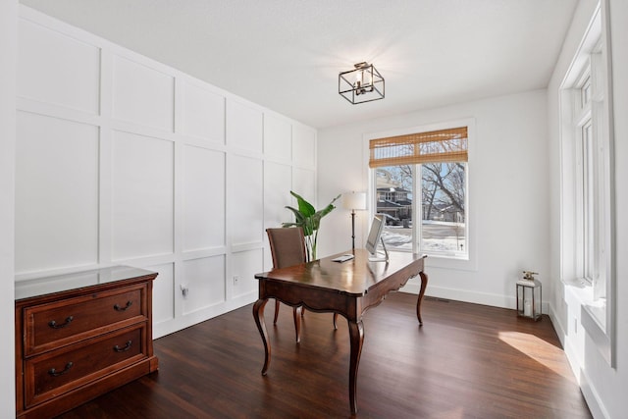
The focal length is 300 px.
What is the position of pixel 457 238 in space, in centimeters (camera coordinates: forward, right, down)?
(411, 196, 40)

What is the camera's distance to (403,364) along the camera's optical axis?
7.63ft

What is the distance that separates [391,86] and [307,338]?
283 cm

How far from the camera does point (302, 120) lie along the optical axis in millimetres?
4727

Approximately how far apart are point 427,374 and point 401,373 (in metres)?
0.18

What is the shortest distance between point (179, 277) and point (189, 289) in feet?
0.68

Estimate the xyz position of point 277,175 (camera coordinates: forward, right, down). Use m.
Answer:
(4.37, -0.53, -0.50)

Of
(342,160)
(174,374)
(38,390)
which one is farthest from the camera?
(342,160)

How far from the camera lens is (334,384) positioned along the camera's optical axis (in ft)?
6.81

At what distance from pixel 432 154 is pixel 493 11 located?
2.19 meters

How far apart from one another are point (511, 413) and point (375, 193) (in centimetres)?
335

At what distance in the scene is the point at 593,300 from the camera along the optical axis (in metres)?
2.07

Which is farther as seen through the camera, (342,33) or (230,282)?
(230,282)

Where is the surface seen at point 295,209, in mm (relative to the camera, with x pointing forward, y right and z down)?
(4328, -260, 0)

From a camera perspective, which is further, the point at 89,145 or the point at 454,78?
the point at 454,78

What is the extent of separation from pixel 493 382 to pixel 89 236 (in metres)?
3.20

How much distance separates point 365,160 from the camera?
476 centimetres

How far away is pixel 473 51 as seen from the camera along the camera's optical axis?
2682mm

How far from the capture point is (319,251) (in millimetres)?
5188

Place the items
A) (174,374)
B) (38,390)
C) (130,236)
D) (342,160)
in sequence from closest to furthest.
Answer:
(38,390) → (174,374) → (130,236) → (342,160)

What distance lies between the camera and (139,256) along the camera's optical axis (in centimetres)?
274

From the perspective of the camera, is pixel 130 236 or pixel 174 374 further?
pixel 130 236

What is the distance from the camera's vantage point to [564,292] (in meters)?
2.57
